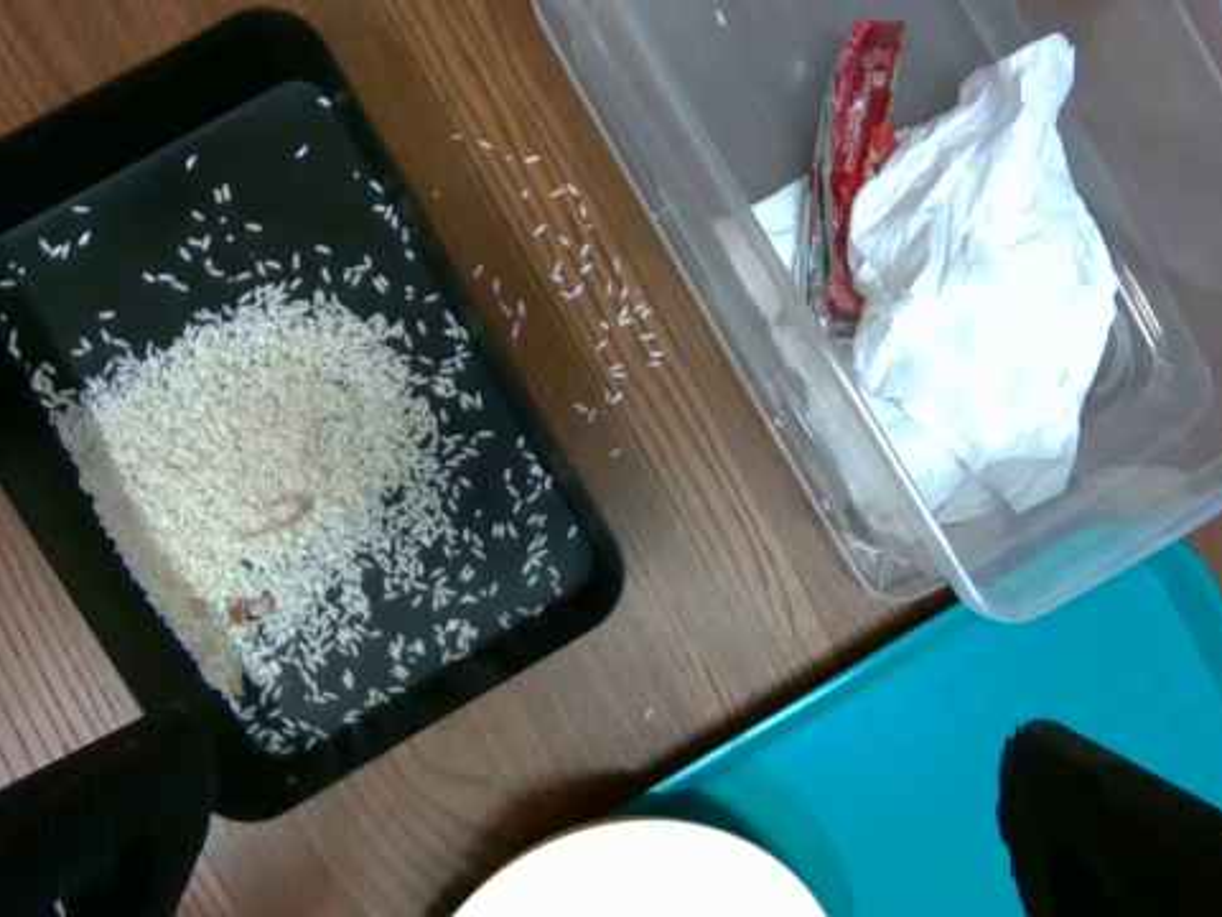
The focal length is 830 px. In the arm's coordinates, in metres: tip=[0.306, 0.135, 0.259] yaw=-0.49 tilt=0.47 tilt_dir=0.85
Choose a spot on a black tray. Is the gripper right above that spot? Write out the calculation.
Black tray: pixel (90, 156)
Going straight down, the gripper lands at: (541, 542)
Error right in the image ≈ -0.184 m
Error up in the image ≈ 0.157 m
Image right, in the arm's axes = (cos(yaw), sin(yaw)) = (cos(-0.49), sin(-0.49)) = (0.882, -0.471)
Image up, in the arm's axes = (-sin(yaw), cos(yaw)) = (0.471, 0.882)
Move = error right × image right + error up × image up = -0.184 × (0.882, -0.471) + 0.157 × (0.471, 0.882) = (-0.088, 0.225) m
New position = tip + move = (0.306, 0.135) + (-0.088, 0.225) = (0.218, 0.360) m
Distance to move = √((-0.088)² + 0.225²) = 0.242 m
Lined up (within 0.02 m)? 0.242 ≥ 0.02, so no
